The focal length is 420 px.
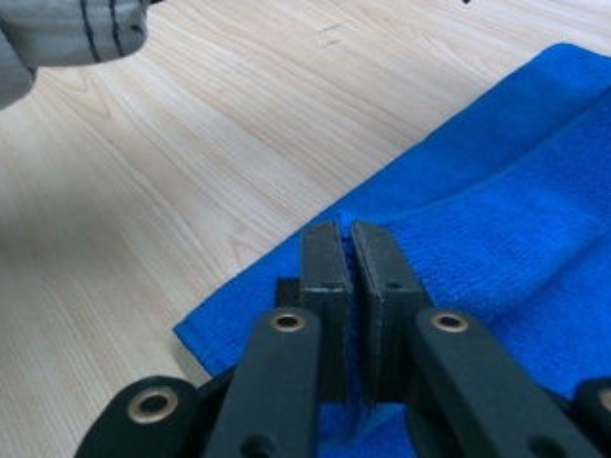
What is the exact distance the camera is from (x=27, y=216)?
21.4 cm

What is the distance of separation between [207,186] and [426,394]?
181mm

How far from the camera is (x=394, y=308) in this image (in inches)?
2.93

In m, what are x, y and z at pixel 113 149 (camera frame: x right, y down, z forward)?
(-0.115, -0.047, 0.247)

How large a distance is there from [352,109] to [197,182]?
0.360ft

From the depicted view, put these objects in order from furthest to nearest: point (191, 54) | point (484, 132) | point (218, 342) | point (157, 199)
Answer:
1. point (191, 54)
2. point (484, 132)
3. point (157, 199)
4. point (218, 342)

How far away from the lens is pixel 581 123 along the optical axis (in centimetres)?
20.0

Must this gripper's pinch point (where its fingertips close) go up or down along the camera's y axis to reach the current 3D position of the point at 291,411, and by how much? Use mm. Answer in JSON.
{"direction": "down", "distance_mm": 16}

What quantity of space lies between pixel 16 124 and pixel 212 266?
183 mm

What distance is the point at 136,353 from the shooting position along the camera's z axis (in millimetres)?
165

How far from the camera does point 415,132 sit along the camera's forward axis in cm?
25.0

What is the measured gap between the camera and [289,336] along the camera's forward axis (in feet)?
0.220

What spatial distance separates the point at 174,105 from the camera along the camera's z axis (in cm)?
27.5

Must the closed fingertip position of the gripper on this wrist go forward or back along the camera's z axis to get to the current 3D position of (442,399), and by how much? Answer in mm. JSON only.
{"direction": "back", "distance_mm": 54}

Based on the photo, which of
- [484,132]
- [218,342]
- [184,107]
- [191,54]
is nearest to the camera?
[218,342]

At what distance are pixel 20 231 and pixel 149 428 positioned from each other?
0.200m

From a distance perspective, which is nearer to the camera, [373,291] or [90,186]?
[373,291]

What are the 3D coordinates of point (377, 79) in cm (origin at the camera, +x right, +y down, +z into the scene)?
(5.0, -10.5, 28.9)

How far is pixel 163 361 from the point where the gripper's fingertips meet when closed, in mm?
94

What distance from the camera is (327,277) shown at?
0.264 feet

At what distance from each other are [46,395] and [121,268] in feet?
0.194

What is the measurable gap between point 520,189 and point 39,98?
0.307 metres

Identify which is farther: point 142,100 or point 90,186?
point 142,100

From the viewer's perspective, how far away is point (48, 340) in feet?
0.557

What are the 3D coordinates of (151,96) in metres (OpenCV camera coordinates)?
(-0.105, -0.091, 0.283)

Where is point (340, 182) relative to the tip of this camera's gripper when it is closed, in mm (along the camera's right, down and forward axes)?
(10, -32, 111)

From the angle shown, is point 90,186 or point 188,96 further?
point 188,96
